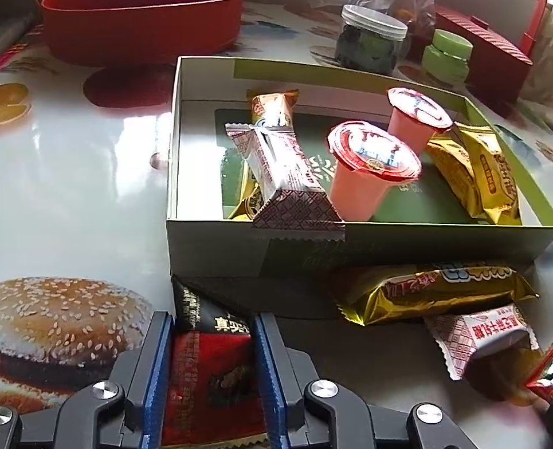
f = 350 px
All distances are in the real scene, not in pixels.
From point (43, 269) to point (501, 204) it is 25cm.
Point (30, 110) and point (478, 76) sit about 53cm from each other.
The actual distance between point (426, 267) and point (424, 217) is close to 6cm.
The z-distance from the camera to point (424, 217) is 20cm.
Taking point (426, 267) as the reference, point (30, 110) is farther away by 5cm.
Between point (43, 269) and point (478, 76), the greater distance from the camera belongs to point (478, 76).
